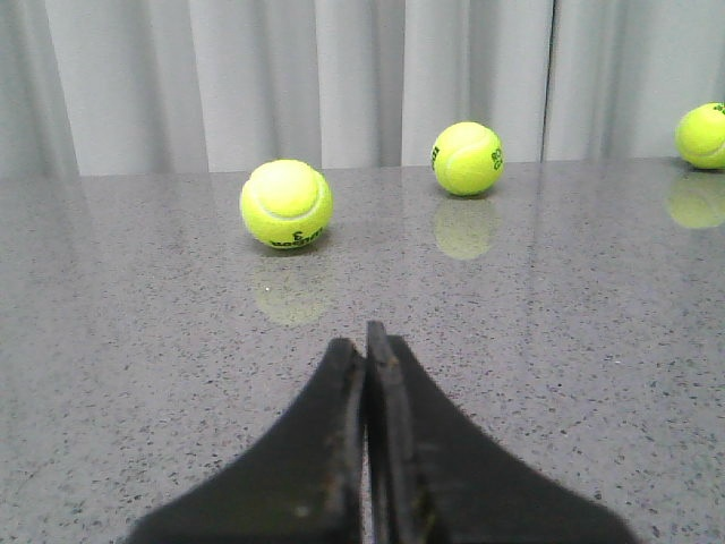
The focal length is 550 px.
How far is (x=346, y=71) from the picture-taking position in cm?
62.8

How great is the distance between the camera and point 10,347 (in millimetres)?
317

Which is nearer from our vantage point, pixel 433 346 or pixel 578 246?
pixel 433 346

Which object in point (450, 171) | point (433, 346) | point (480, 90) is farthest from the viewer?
point (480, 90)

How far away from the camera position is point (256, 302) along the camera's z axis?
13.91 inches

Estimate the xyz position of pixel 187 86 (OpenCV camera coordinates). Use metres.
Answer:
(-0.206, -0.188, 0.655)

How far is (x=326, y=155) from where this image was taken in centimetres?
67.1

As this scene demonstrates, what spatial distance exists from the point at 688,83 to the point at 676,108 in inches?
1.12

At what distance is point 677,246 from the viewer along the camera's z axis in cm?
39.8

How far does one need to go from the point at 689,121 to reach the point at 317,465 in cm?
62.8

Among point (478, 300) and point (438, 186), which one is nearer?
point (478, 300)

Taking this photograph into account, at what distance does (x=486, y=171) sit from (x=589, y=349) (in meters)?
0.261

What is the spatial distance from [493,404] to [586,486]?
0.054 metres

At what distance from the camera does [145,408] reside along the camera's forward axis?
25.7 cm

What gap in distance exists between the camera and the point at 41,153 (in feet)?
2.289

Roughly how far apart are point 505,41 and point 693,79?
0.218 metres

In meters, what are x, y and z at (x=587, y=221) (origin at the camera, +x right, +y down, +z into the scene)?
(0.183, -0.021, 0.455)

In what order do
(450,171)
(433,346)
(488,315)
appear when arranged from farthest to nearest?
(450,171)
(488,315)
(433,346)

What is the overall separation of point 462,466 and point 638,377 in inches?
8.74

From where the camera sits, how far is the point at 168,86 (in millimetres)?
661

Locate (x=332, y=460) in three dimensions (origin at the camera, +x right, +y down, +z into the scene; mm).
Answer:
(-4, 27, 71)

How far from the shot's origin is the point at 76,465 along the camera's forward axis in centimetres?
22.5

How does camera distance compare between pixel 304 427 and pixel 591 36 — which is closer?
pixel 304 427
